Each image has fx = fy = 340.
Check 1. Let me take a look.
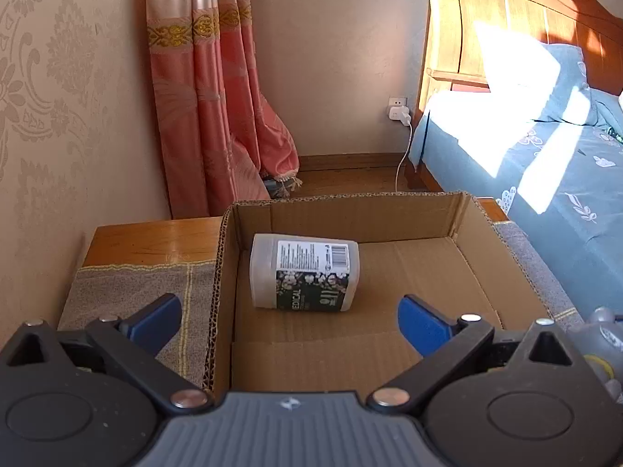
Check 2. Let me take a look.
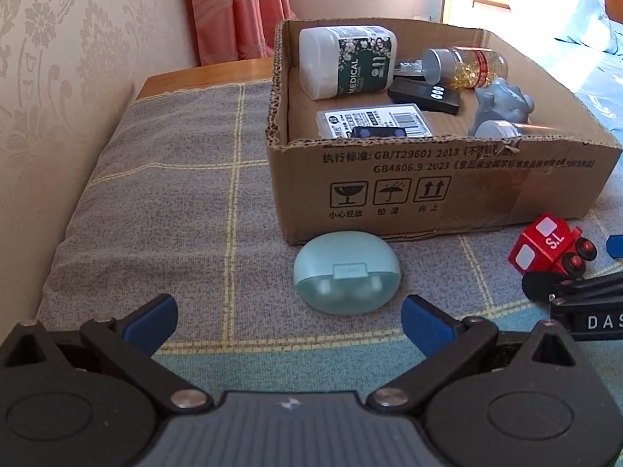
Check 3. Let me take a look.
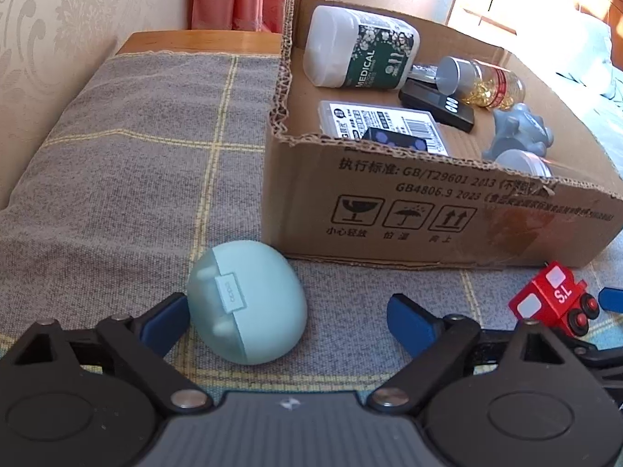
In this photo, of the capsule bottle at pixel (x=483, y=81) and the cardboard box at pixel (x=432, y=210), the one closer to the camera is the cardboard box.
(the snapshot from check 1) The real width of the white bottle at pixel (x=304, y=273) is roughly 84 millimetres.
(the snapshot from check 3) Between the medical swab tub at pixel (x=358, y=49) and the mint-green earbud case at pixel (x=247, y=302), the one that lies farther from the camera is the medical swab tub.
